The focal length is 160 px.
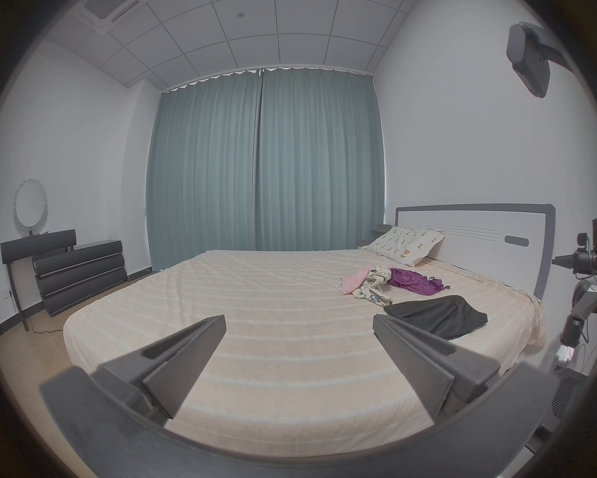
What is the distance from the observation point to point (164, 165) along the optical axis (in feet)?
5.71

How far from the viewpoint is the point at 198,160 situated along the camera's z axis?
69.28 inches

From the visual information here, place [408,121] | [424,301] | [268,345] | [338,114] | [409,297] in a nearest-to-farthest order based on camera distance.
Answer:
[268,345]
[424,301]
[409,297]
[408,121]
[338,114]

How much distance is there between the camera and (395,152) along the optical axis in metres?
1.55

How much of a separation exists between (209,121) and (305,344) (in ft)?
8.37

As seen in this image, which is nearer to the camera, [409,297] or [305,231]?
[409,297]

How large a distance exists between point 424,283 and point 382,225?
138.9 cm

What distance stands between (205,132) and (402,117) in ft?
7.86

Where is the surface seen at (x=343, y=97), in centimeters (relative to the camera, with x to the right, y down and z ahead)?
(61.2, -190.7, 168.9)

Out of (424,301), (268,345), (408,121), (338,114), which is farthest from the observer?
(338,114)

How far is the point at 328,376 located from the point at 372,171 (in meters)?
2.15

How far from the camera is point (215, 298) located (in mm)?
626

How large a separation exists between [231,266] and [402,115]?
7.281ft

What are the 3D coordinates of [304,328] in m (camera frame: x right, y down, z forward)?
(0.022, 0.280, 0.465)

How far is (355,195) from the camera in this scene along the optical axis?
6.221 feet

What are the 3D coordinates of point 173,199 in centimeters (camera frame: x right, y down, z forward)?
(-167.2, -53.7, 181.5)

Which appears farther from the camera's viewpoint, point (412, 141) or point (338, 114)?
point (338, 114)

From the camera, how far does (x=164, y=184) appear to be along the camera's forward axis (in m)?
1.78

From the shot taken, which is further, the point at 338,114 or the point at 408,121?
the point at 338,114

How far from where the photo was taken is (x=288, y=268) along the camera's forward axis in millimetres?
1074

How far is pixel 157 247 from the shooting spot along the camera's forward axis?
6.233ft

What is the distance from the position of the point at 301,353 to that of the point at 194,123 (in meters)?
2.69

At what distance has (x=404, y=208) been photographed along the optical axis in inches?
57.20
